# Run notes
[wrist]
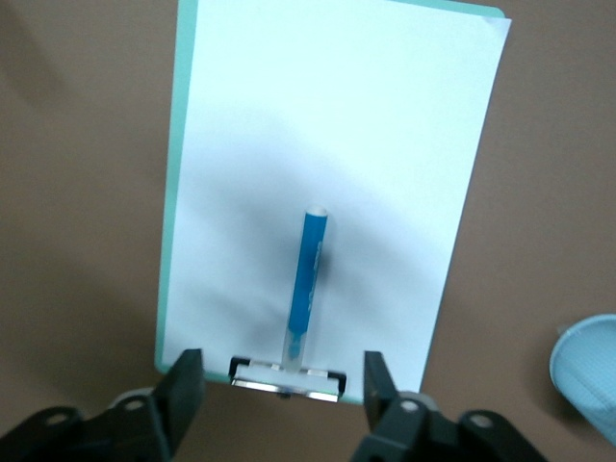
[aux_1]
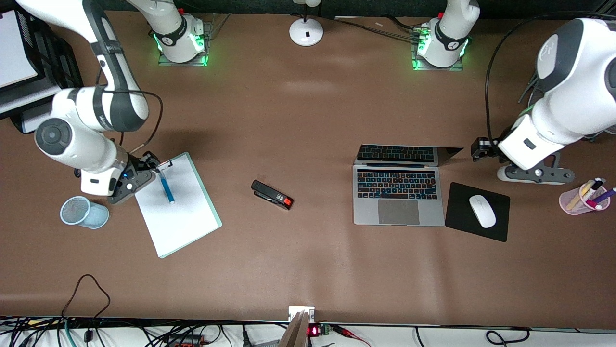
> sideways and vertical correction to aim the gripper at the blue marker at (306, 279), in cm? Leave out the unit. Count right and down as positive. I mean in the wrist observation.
+0.9, -1.1
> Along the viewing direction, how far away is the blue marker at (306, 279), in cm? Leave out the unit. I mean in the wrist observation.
27.8
